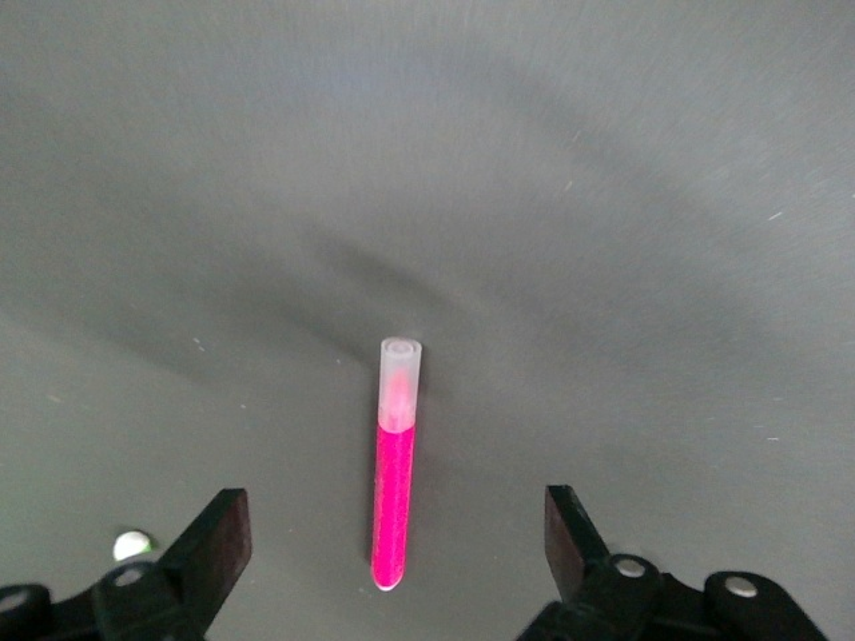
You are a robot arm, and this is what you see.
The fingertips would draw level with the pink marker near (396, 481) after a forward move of 2.3 inches.
